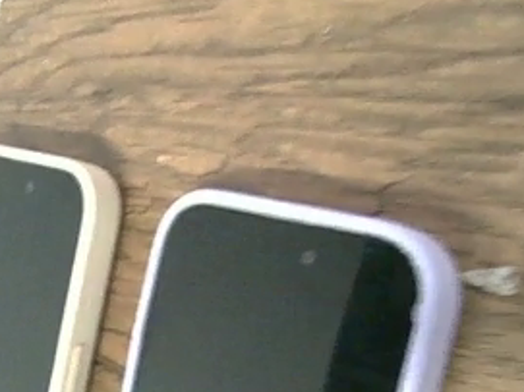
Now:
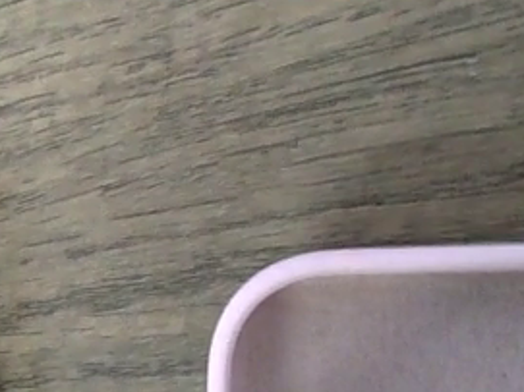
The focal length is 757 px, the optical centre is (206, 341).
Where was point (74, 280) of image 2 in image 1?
out of view
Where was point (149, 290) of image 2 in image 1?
out of view
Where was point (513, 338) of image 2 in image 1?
out of view
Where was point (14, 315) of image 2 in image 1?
out of view
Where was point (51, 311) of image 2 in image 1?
out of view
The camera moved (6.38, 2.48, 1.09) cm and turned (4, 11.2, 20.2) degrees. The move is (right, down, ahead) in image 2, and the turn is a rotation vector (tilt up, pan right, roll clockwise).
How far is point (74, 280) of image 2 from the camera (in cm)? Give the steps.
In image 1: out of view, so can't triangulate
Depth ≈ 13.2 cm
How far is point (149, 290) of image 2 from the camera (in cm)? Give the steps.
In image 1: out of view, so can't triangulate
Depth ≈ 12.5 cm
